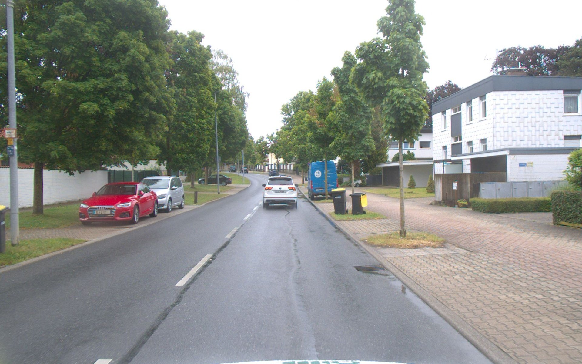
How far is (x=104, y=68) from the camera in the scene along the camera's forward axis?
662 inches

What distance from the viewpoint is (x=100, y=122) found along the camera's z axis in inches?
684

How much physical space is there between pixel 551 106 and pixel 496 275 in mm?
27516

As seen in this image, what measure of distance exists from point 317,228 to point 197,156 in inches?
1028

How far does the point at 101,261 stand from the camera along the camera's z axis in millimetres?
9500

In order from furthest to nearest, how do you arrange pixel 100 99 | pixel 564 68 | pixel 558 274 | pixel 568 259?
1. pixel 564 68
2. pixel 100 99
3. pixel 568 259
4. pixel 558 274

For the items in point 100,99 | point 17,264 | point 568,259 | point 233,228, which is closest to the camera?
point 568,259

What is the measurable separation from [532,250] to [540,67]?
64872 mm

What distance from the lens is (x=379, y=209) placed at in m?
23.0

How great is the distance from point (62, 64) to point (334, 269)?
1502cm

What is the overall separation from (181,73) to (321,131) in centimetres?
1461

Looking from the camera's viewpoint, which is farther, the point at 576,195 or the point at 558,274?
the point at 576,195

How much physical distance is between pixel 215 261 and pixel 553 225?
9.25 meters

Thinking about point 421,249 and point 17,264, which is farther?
point 421,249

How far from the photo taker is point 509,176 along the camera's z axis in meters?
23.3

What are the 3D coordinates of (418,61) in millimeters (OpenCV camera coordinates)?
(2933, -2668, 11667)

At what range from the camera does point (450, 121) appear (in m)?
39.0

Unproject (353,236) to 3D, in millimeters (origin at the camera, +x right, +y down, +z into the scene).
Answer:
(1554, 1488, 13248)

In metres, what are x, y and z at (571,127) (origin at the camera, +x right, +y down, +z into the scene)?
(17.47, -3.11, 31.04)

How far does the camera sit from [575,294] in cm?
614

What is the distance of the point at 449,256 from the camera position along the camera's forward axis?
9.40m

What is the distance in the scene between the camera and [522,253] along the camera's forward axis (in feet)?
30.2

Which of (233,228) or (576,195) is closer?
(576,195)
